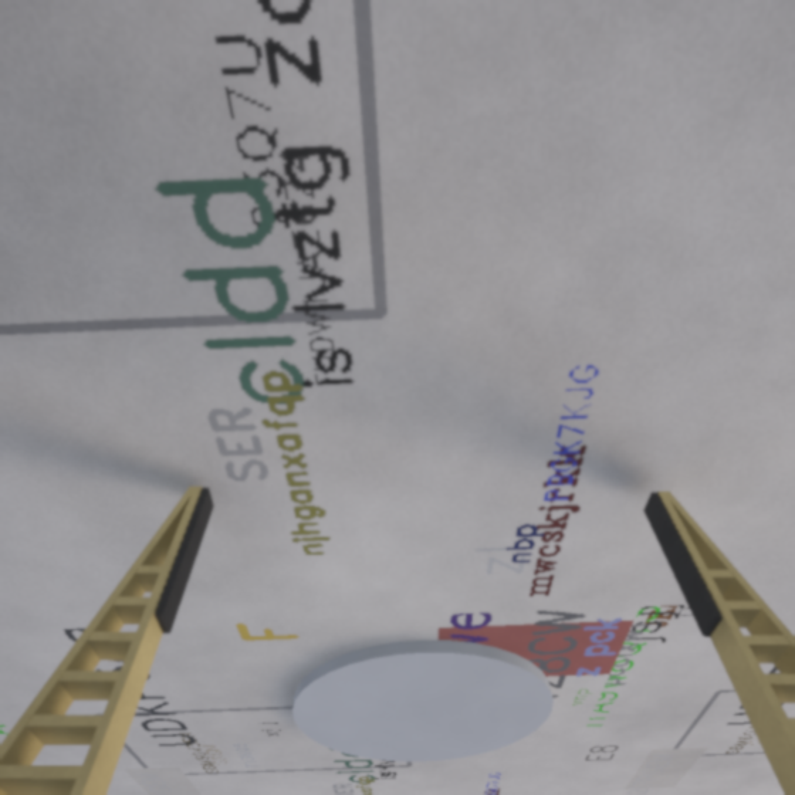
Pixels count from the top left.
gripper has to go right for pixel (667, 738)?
yes
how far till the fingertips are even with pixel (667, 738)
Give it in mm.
8 millimeters
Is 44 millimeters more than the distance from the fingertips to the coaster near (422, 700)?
no
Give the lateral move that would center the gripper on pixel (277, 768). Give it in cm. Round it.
6 centimeters left
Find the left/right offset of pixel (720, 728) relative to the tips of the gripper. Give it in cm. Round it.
12 centimeters right
